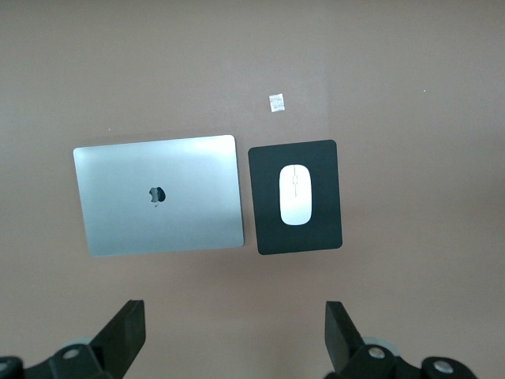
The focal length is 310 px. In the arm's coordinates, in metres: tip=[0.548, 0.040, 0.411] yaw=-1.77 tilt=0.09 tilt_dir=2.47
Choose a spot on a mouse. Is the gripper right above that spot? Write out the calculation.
Mouse: at (293, 194)
Spot straight below the gripper: (258, 189)
Error right in the image ≈ 0.066 m
Error up in the image ≈ -0.009 m
Image right, in the arm's axes = (cos(yaw), sin(yaw)) = (cos(-1.77), sin(-1.77)) = (-0.198, -0.980)
Image up, in the arm's axes = (-sin(yaw), cos(yaw)) = (0.980, -0.198)
Move = error right × image right + error up × image up = 0.066 × (-0.198, -0.980) + (-0.009) × (0.980, -0.198) = (-0.022, -0.063) m
New position = tip + move = (0.548, 0.040) + (-0.022, -0.063) = (0.526, -0.023) m
Length of the move = √((-0.022)² + (-0.063)²) = 0.067 m
Lined up (within 0.02 m)? 0.067 ≥ 0.02, so no
